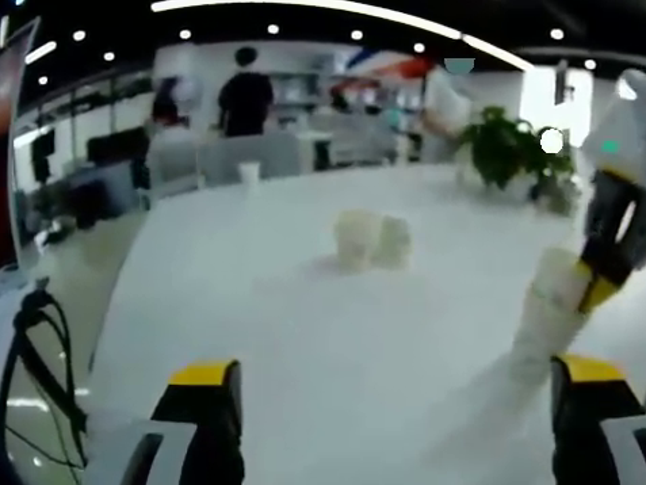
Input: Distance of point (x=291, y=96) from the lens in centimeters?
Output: That's 470 cm.
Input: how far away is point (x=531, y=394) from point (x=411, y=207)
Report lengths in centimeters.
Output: 59 cm or so.
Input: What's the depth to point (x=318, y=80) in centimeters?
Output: It's about 479 cm away.
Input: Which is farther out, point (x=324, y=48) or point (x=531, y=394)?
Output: Point (x=324, y=48) is deeper.
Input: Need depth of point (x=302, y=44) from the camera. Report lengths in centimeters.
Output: 443 cm from the camera.
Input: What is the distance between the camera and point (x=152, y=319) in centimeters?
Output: It's 36 cm away.
